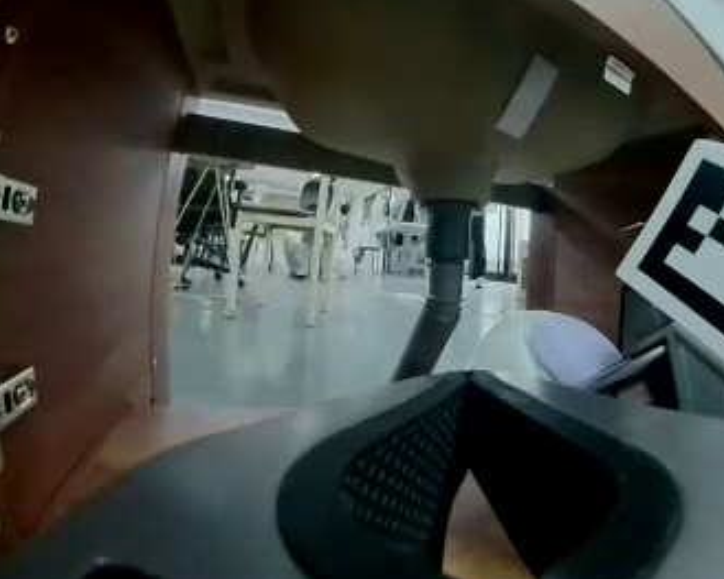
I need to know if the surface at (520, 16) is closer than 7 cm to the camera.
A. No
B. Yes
A.
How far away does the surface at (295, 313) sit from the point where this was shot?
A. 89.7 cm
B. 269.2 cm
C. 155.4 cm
C.
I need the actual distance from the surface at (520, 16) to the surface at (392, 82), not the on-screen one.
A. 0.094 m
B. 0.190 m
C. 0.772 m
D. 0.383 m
A.
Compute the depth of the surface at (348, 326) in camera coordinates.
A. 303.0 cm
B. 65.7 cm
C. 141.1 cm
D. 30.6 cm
C.
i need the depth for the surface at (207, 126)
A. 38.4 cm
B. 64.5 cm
A.
